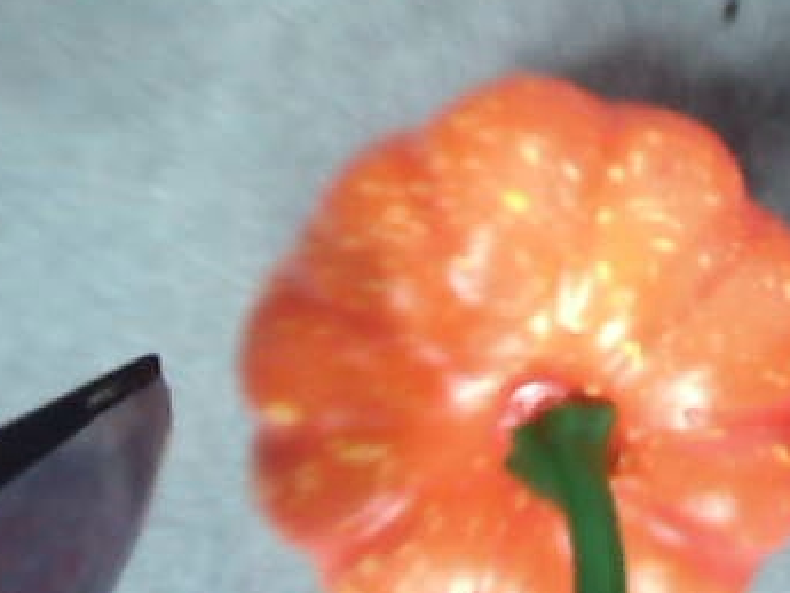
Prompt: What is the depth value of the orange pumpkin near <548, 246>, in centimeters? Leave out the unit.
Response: 12.8

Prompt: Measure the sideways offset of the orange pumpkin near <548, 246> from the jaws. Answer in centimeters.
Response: right: 0.2

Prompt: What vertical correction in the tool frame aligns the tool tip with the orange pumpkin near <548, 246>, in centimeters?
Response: up: 1.9

